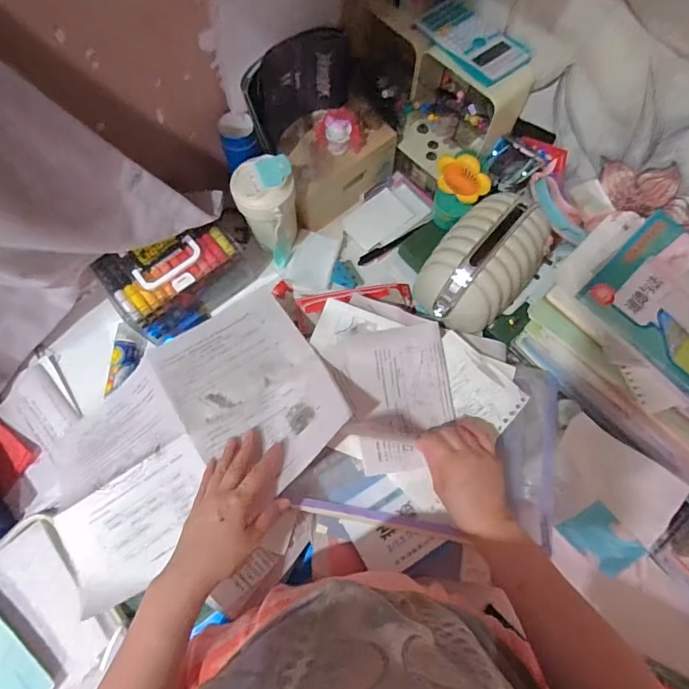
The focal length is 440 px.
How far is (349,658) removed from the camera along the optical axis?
0.292m

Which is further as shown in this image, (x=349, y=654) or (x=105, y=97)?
(x=105, y=97)

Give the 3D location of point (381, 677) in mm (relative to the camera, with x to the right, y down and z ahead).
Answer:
(22, 202, 266)

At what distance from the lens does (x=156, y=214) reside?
0.546m

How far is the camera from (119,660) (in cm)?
36.8

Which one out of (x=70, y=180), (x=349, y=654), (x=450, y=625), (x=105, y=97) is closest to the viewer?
(x=349, y=654)

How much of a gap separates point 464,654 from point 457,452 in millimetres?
222

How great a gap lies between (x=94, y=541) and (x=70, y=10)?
1.932 ft

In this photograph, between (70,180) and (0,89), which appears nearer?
(0,89)

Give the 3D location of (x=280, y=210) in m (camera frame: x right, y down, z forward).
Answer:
(-0.091, -0.191, 0.623)

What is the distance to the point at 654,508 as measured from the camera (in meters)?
0.521

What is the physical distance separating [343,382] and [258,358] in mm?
122

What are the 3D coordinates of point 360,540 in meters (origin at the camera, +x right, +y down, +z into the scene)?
(0.020, 0.247, 0.554)

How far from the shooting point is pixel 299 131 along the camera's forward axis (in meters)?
0.700

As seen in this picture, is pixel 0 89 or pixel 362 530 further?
pixel 362 530

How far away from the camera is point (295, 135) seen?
2.295 ft

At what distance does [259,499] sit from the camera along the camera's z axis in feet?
1.610

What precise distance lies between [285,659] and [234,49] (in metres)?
0.677

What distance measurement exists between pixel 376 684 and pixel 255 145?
0.646 metres

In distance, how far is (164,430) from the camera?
0.561 m

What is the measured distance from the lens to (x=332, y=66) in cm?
66.6

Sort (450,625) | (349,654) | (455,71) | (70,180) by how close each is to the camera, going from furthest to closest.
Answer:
(455,71) > (70,180) > (450,625) > (349,654)

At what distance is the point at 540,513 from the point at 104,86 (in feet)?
2.390
